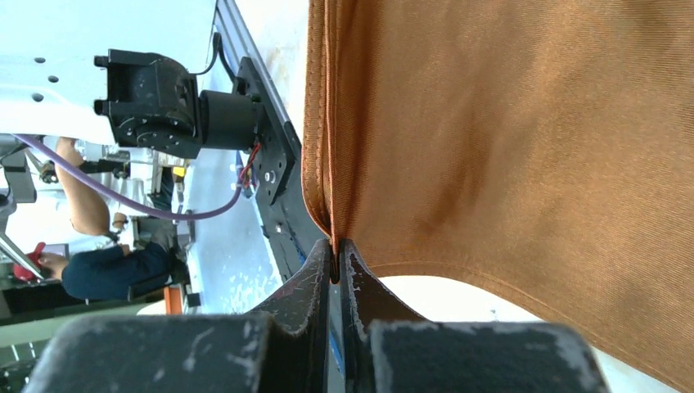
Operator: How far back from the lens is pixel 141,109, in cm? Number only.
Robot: 30.8
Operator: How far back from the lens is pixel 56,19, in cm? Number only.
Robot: 51.1
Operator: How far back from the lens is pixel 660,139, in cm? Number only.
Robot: 11.0
